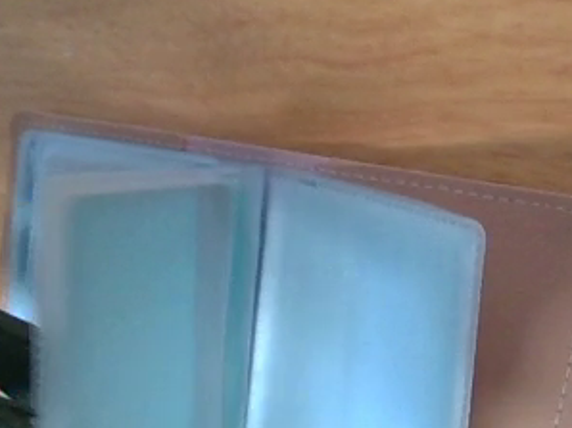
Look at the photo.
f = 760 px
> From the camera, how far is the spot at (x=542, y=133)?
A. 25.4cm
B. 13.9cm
B
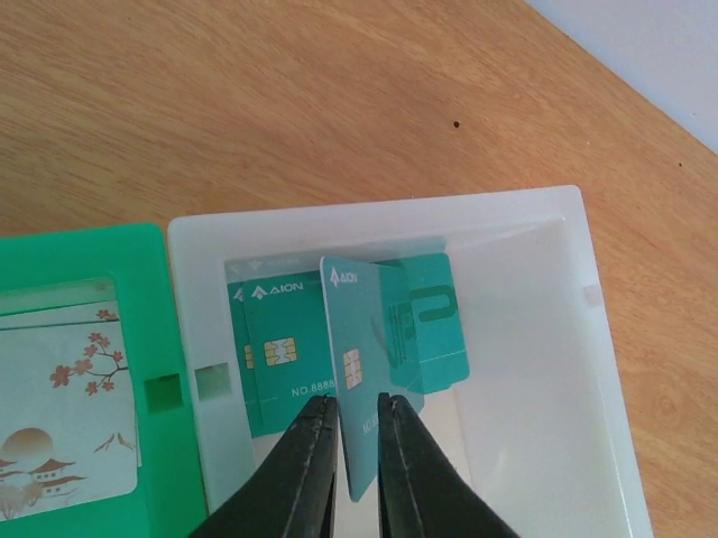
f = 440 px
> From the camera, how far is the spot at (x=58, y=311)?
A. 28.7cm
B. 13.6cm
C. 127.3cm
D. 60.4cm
B
